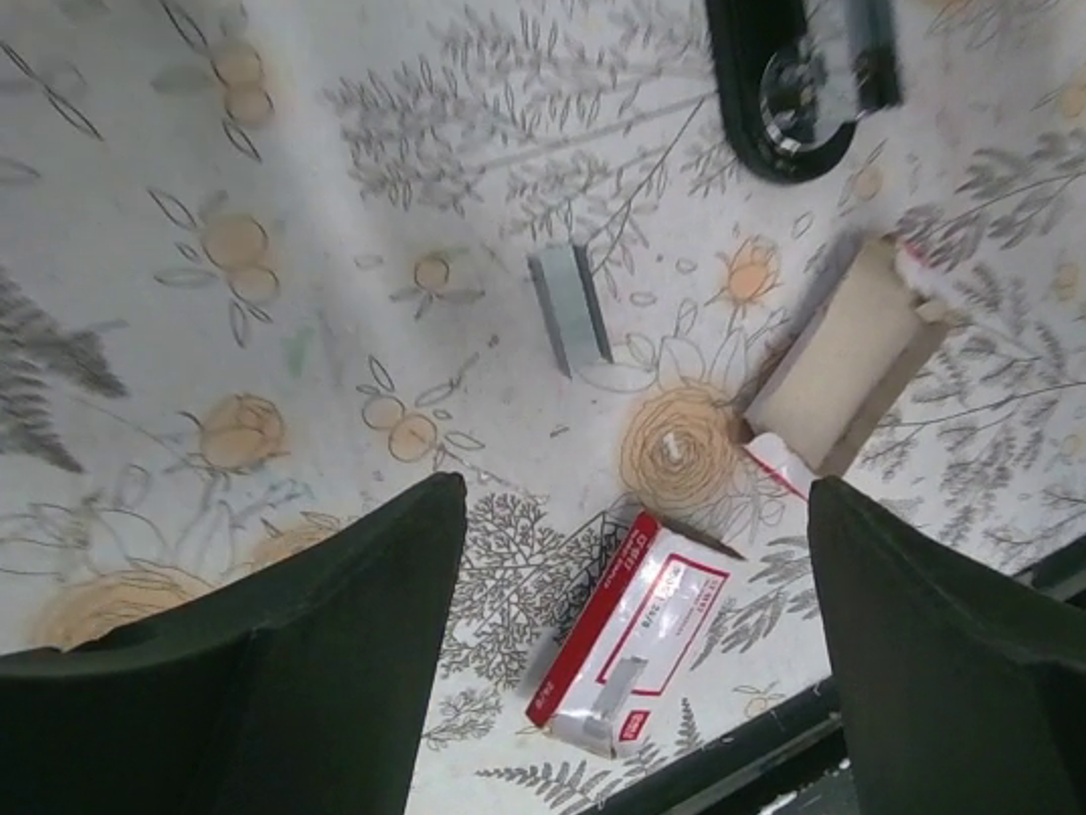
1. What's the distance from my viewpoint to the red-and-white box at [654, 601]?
0.221 metres from the camera.
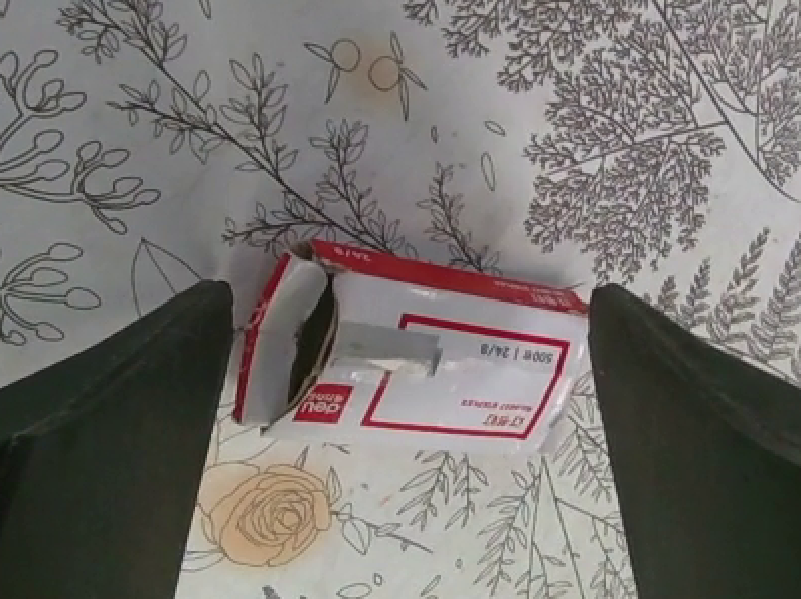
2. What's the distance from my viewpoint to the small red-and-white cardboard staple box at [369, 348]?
0.150 metres from the camera.
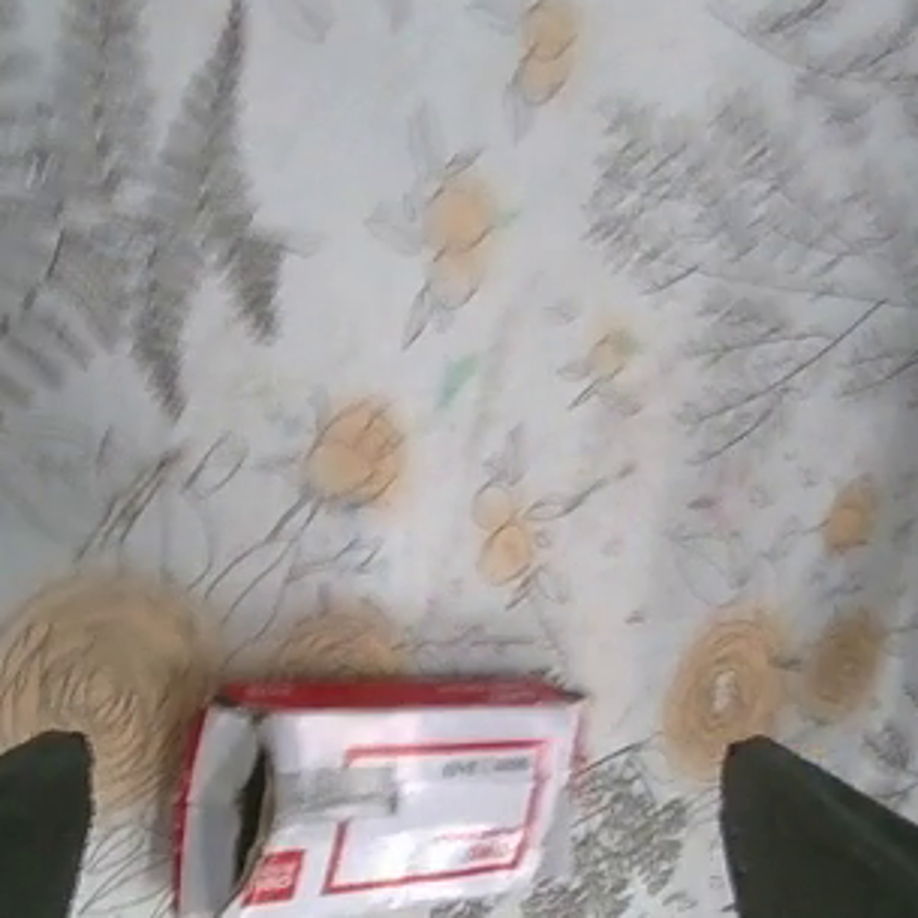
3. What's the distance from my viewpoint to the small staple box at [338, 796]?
0.192 metres from the camera.
